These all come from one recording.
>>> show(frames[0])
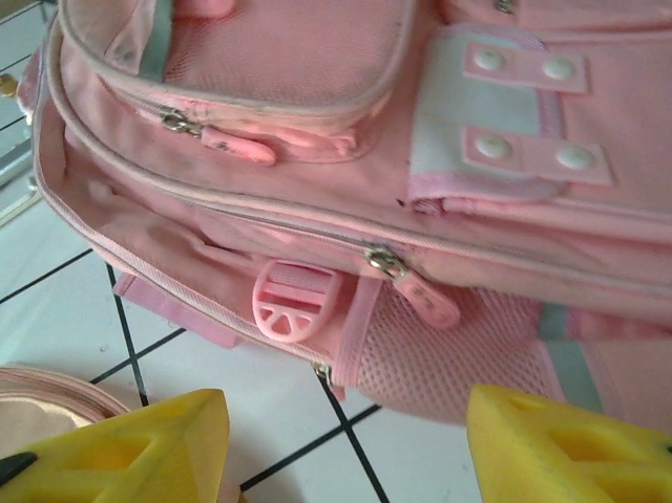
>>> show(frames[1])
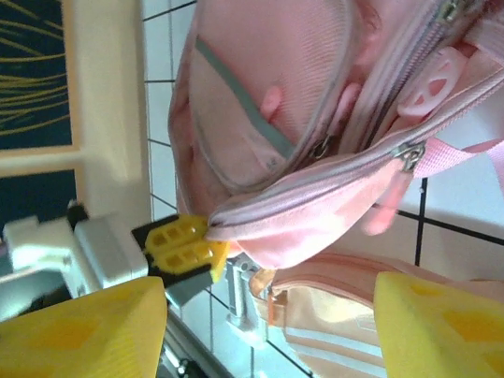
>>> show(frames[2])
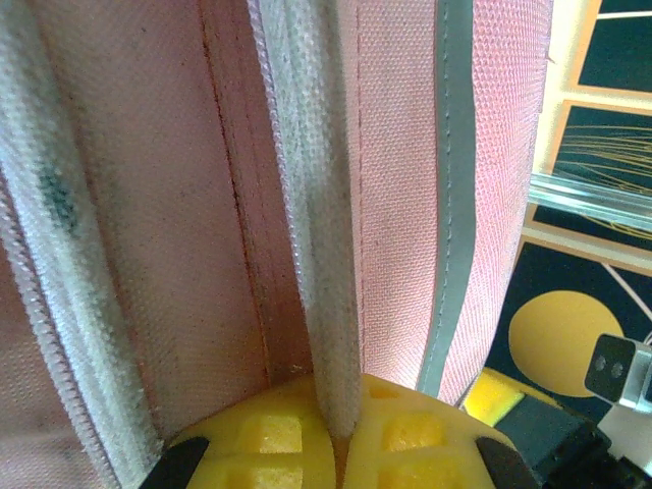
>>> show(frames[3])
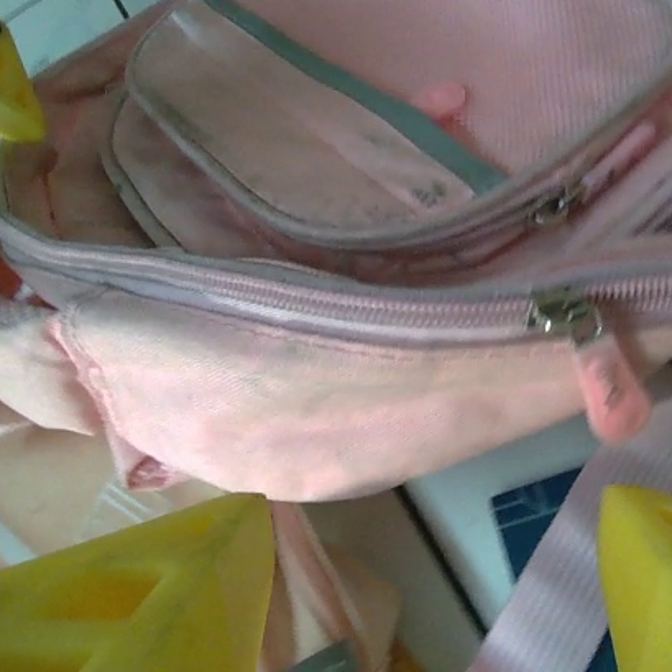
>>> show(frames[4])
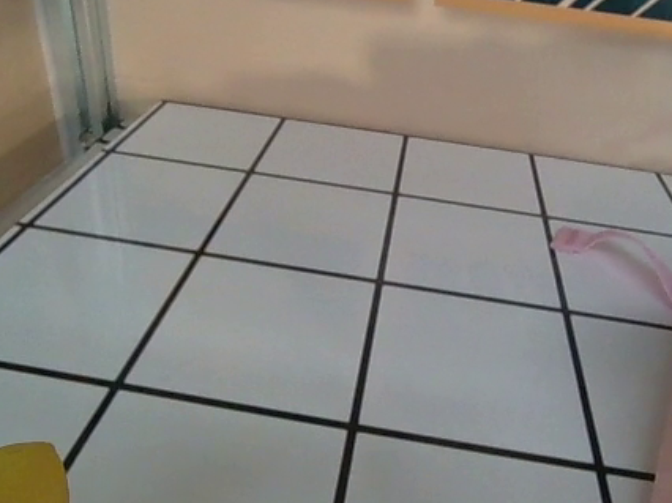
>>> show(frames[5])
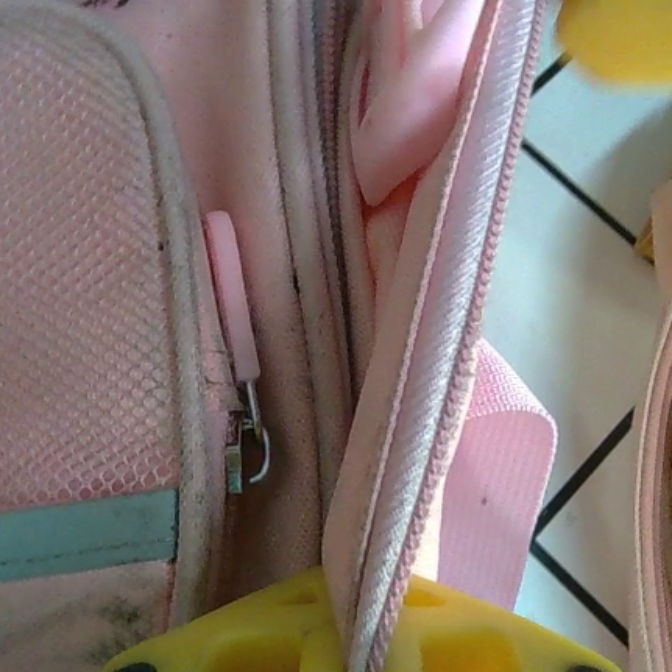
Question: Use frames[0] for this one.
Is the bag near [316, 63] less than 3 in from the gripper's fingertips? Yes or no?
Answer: no

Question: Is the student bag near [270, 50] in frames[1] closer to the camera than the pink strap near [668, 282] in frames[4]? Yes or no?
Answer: yes

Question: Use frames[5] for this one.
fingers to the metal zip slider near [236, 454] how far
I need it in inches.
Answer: 1.3

